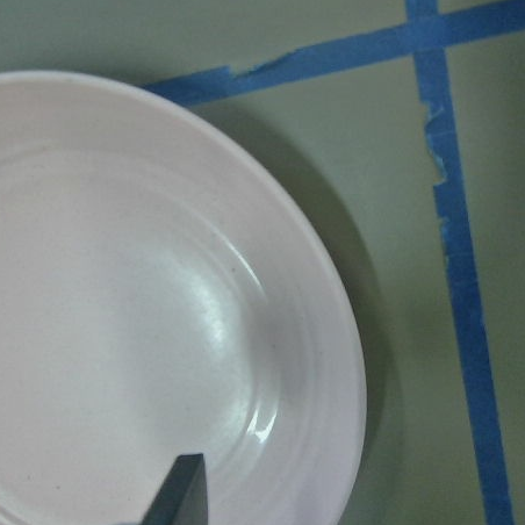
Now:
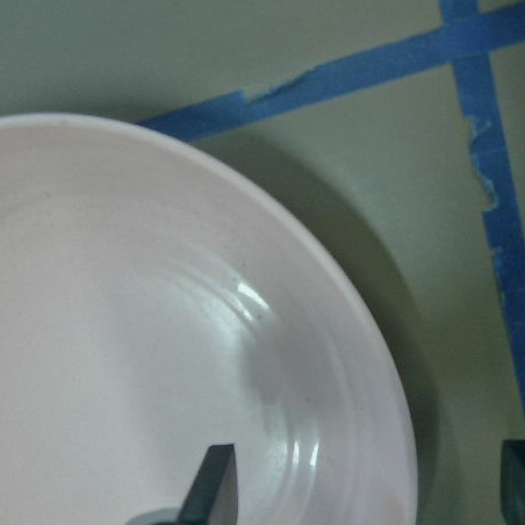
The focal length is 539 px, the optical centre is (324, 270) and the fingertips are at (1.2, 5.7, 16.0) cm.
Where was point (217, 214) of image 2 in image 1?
[202, 174]
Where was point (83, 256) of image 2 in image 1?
[73, 207]
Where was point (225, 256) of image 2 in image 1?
[206, 213]
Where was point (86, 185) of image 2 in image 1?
[82, 141]
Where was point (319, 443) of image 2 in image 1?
[280, 396]
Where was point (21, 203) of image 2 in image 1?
[18, 155]
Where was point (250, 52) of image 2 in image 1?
[238, 32]
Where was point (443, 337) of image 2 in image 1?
[395, 296]
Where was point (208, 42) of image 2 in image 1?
[201, 20]
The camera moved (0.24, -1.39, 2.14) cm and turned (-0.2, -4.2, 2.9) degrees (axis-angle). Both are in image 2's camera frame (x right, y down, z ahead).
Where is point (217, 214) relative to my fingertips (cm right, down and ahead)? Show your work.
In image 1: (202, 174)
Lens distortion: small
Corrected for the turn = (202, 174) rotated by (0.2, 4.2, -2.9) degrees = (238, 179)
Parallax in y = 179 - 214 = -35 px
Pixels from centre = 179 - 270 = -91 px
Depth = (focal length × move down - pixels from centre × move ahead) / parallax = (539 × (-1.39) - (-91) × 2.14) / (-35) = (-749.21 - (-194.74)) / (-35) = -554.47 / (-35) = 15.8 cm
Right of the camera = (x - centre x) × depth / focal length = (217 - 324) × 15.8 / 539 = -3.1 cm
Down from the camera = (y - centre y) × depth / focal length = (214 - 270) × 15.8 / 539 = -1.6 cm
Offset = (right, down, depth) - fingertips = (-3.1, -1.6, 15.8) - (1.2, 5.7, 16.0) = (-4.3, -7.3, -0.2) cm
Between the fingers? no
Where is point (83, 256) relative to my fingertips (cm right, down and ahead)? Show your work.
In image 1: (73, 207)
Lens distortion: small
Corrected for the turn = (73, 207) rotated by (0.2, 4.2, -2.9) degrees = (117, 218)
Parallax in y = 218 - 256 = -38 px
Pixels from centre = 218 - 270 = -52 px
Depth = (focal length × move down - pixels from centre × move ahead) / parallax = (539 × (-1.39) - (-52) × 2.14) / (-38) = (-749.21 - (-111.28)) / (-38) = -637.93 / (-38) = 16.8 cm
Right of the camera = (x - centre x) × depth / focal length = (83 - 324) × 16.8 / 539 = -7.5 cm
Down from the camera = (y - centre y) × depth / focal length = (256 - 270) × 16.8 / 539 = -0.4 cm
Offset = (right, down, depth) - fingertips = (-7.5, -0.4, 16.8) - (1.2, 5.7, 16.0) = (-8.7, -6.1, 0.8) cm
Between the fingers? no
